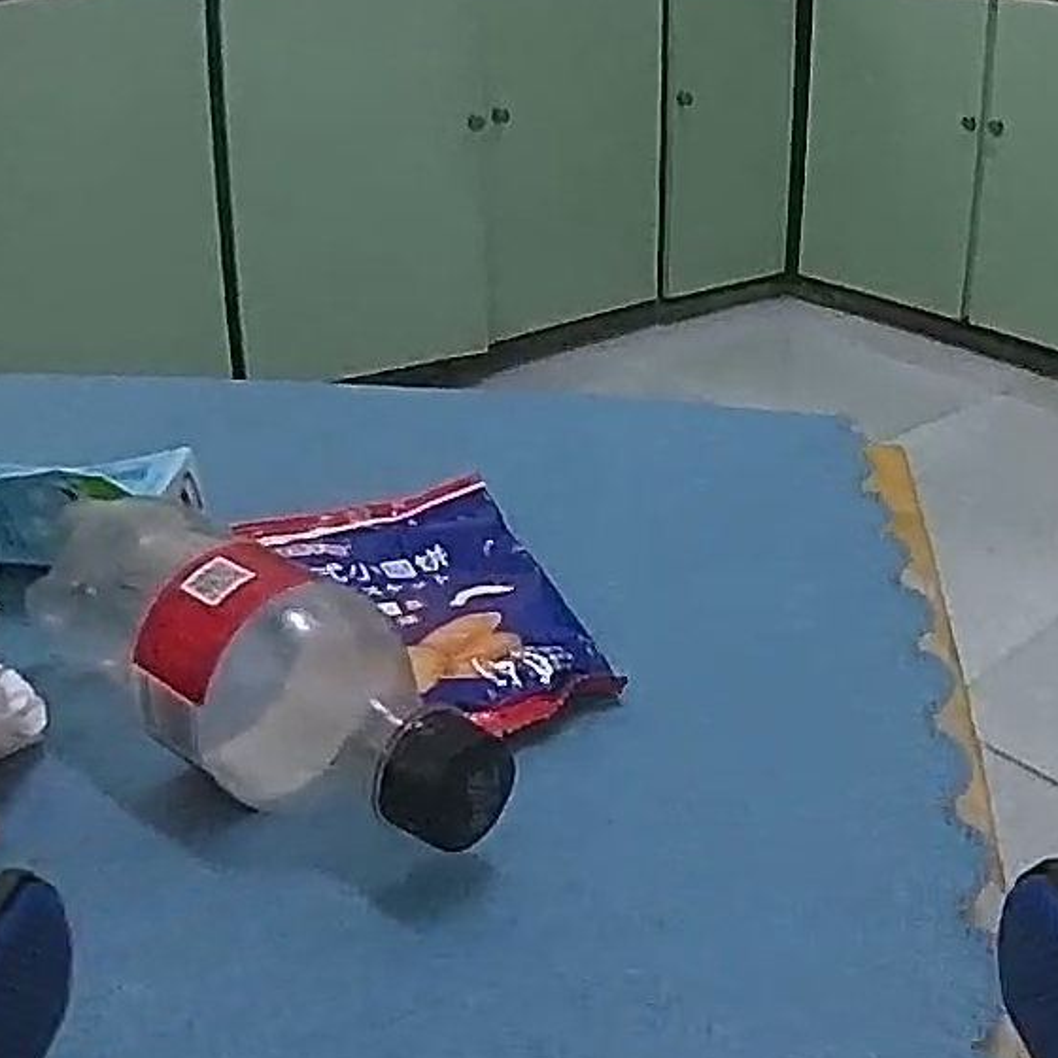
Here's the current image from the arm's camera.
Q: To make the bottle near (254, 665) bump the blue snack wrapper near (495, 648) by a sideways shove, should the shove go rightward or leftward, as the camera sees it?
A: rightward
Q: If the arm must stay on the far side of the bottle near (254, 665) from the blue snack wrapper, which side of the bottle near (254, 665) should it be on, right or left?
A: left
